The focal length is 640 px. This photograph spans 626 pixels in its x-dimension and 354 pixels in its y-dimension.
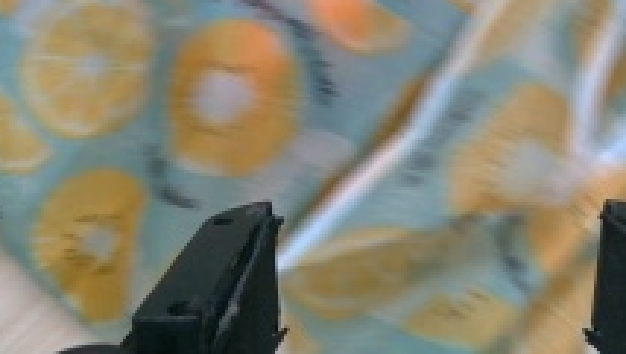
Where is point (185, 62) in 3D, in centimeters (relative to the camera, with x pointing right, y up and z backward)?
(-4.2, 3.8, -22.2)

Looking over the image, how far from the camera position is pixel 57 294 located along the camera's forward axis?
219mm

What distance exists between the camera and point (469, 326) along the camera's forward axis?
205mm

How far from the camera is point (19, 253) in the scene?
0.224 m

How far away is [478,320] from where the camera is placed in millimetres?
206

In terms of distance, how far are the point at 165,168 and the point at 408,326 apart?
9.7 cm

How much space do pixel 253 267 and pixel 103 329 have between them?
141mm

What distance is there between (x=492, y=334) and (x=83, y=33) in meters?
0.174

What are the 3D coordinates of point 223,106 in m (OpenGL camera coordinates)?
(-0.029, 0.023, -0.219)

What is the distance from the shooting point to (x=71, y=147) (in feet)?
0.757

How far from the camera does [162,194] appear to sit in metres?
0.221

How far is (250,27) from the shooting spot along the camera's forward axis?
219 millimetres

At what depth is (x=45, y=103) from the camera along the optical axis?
235 mm

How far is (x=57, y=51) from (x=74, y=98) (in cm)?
1.8

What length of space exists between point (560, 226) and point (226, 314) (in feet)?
0.561

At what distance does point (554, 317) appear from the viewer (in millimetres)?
204

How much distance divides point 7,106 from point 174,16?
0.069 metres

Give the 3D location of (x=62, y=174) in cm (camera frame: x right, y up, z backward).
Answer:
(-8.5, 0.1, -23.0)
